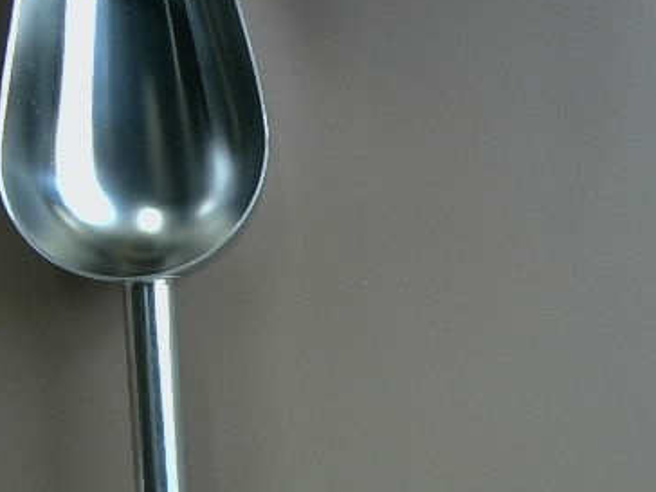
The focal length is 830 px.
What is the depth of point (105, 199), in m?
0.307
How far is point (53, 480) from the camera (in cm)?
34.9
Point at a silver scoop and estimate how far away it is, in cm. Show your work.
Location: (130, 130)
Endpoints: (15, 225), (242, 225)
Apparent size = 242 − 15 = 227 px
Real size ≈ 7.8 cm
Depth = focal length × real size ÷ apparent size = 830 × 7.8 ÷ 227 = 28.5 cm
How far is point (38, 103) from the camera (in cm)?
30.2
